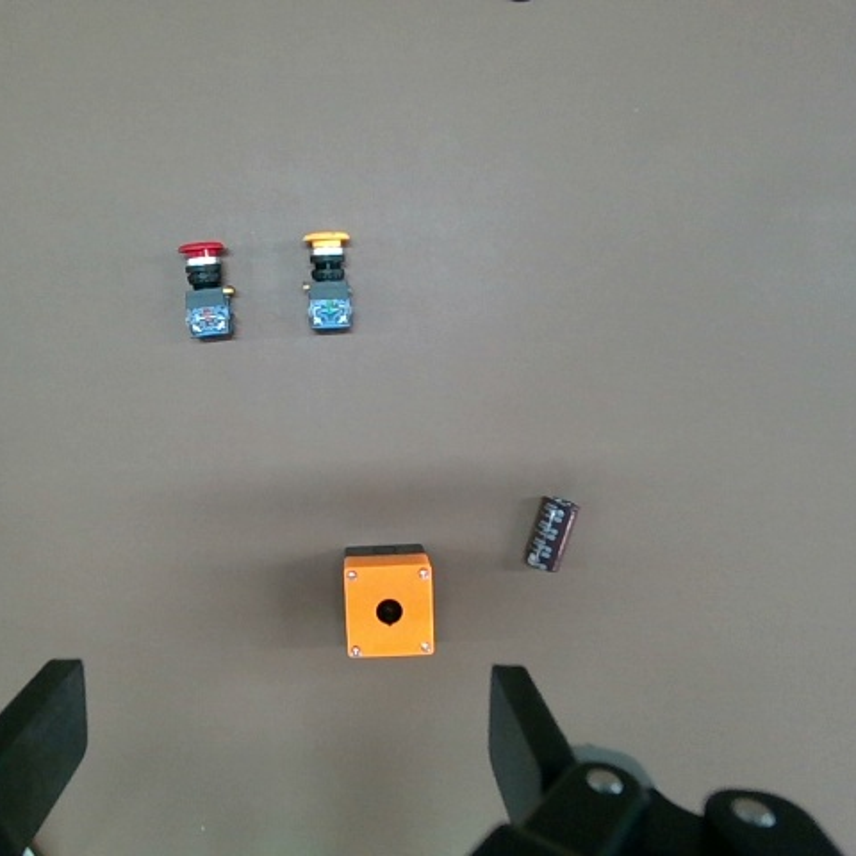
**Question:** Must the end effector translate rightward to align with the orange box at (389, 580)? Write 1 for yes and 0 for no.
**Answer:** 1

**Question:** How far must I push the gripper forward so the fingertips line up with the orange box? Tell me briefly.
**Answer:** 39.5 cm ahead.

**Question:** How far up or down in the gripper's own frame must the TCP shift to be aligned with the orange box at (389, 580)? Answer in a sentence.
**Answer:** Go 11.0 cm down.

